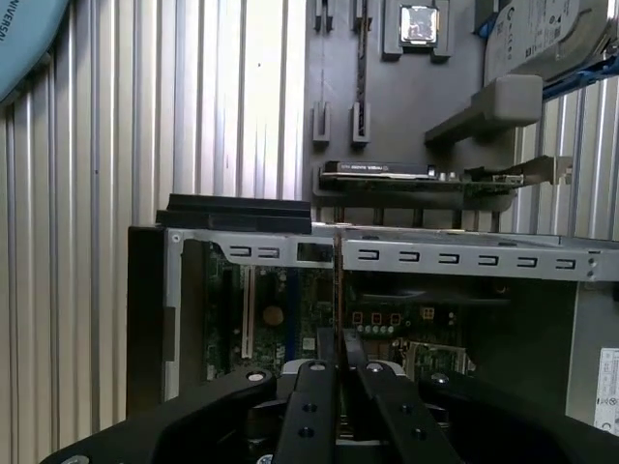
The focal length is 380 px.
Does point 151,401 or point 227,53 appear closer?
point 151,401

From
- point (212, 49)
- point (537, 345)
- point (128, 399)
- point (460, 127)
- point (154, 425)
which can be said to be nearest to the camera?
point (154, 425)

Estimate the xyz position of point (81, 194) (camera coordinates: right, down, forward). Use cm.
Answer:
(-22.0, -4.0, 36.5)

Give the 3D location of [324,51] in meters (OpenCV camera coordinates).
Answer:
(0.013, -0.173, 0.355)

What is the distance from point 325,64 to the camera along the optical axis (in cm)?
35.6

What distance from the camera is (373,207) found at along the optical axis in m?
0.37

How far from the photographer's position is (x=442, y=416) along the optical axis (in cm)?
10.5

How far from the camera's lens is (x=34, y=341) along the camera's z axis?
1.236 feet

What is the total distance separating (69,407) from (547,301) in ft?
1.45

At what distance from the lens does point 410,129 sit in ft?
1.19

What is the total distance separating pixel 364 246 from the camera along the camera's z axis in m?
0.20

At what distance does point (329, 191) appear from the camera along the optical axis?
1.087 ft

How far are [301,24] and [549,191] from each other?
295 mm

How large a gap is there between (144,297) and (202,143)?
0.661ft

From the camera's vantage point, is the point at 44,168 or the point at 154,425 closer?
the point at 154,425

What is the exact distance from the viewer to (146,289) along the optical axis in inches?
8.09

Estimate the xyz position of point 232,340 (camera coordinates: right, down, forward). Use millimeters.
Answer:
(-74, 99, 363)

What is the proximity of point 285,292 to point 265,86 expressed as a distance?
0.20 meters

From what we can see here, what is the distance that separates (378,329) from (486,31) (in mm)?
297

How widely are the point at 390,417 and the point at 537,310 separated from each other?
0.22 meters

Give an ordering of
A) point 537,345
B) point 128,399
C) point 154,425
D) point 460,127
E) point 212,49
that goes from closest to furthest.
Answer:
point 154,425 < point 128,399 < point 537,345 < point 460,127 < point 212,49

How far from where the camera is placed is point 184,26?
35.8cm

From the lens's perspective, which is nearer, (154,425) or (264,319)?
(154,425)
